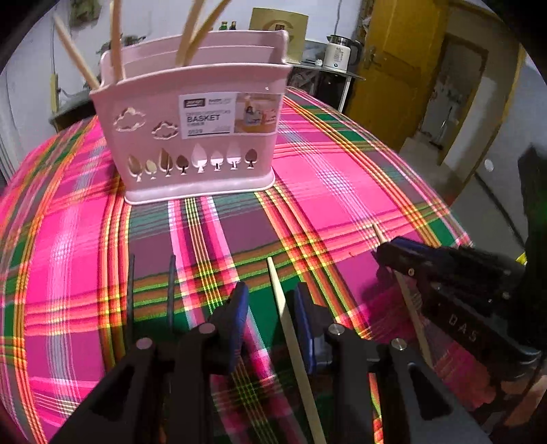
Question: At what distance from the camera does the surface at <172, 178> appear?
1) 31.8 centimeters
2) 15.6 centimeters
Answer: 2

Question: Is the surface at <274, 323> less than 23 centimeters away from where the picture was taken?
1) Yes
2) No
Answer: 1

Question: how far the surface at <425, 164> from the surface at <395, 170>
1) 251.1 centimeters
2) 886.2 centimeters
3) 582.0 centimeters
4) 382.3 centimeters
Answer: 1

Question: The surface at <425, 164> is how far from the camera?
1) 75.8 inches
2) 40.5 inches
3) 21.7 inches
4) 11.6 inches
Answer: 1

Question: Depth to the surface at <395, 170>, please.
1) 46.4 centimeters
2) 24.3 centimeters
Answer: 2

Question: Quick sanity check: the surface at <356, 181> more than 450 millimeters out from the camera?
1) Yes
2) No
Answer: 2

